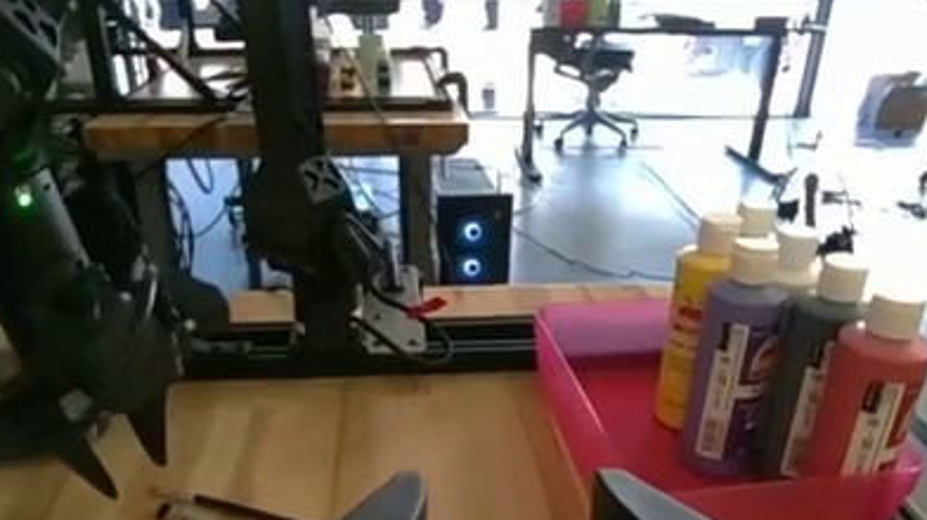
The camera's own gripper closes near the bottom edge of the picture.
[request] From the wrist camera, does the pink bottle show up left or right of the gripper?
[reply] right
[request] Tell me how much farther the gripper must advance to line up with the pink bottle. Use cm.
[reply] 29.7
